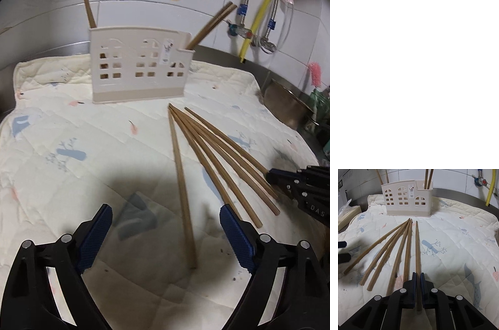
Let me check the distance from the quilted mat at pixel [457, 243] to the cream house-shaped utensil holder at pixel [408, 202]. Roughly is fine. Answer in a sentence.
Between the quilted mat at pixel [457, 243] and the cream house-shaped utensil holder at pixel [408, 202], the distance is 21 cm.
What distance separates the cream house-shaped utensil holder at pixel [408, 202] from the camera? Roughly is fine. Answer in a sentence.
The cream house-shaped utensil holder at pixel [408, 202] sits 26 cm from the camera.
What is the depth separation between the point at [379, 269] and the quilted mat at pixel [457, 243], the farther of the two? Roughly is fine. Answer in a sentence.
Seen from the camera, the quilted mat at pixel [457, 243] lies further off than the point at [379, 269] by about 5 cm.
